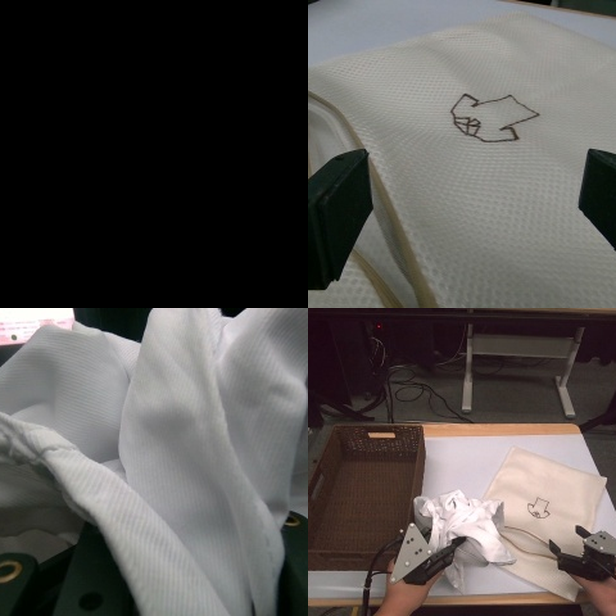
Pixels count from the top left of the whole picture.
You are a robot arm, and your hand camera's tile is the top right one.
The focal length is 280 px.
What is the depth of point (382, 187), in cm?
15.1
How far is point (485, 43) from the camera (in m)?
0.30
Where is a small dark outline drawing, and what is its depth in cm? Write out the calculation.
Pixel: (492, 117)
Edges: (453, 117), (529, 119)
Size in pixels = √((529 − 453)² + (119 − 117)²) = 76 px
Actual size ≈ 5.8 cm
Distance from the camera = focal length × actual size / size in pixels = 280 × 5.8 / 76 = 21.4 cm
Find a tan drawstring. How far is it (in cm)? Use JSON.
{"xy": [389, 204], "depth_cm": 14.0}
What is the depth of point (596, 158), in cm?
9.2
